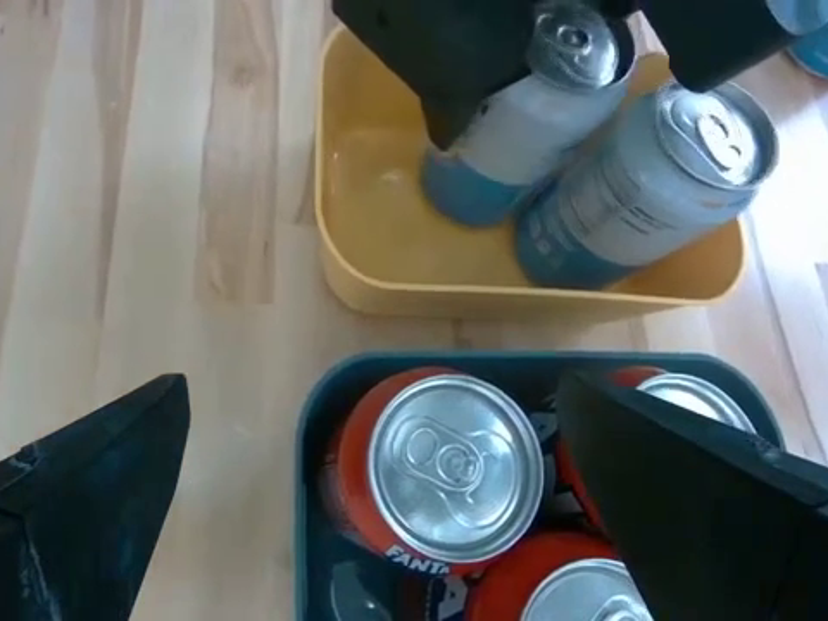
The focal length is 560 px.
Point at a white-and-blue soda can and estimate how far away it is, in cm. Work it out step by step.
Location: (670, 180)
Edges: (600, 146), (692, 240)
Apparent size = sqrt((692 - 600)**2 + (240 - 146)**2) = 132 px
Actual size ~ 5.6 cm
Depth = focal length * actual size / apparent size = 560 * 5.6 / 132 = 23.8 cm
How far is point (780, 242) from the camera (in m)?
0.364
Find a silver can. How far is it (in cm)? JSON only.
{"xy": [589, 592], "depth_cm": 16.0}
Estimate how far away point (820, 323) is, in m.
0.349
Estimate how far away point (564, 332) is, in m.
0.321
